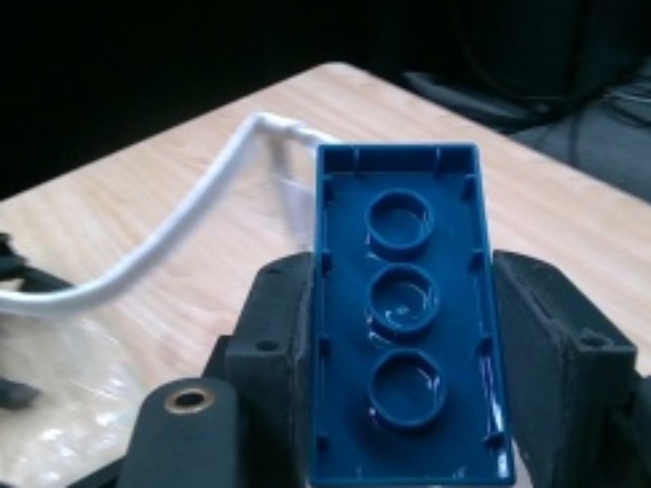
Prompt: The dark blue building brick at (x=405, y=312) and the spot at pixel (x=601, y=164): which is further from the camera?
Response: the spot at pixel (x=601, y=164)

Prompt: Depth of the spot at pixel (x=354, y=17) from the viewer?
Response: 66.8 inches

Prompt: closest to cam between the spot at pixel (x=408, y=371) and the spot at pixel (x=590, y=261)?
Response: the spot at pixel (x=408, y=371)

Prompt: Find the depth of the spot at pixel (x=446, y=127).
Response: 24.3 inches

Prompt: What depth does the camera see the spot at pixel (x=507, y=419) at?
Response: 3.4 inches

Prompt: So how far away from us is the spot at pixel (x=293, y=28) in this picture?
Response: 60.9 inches

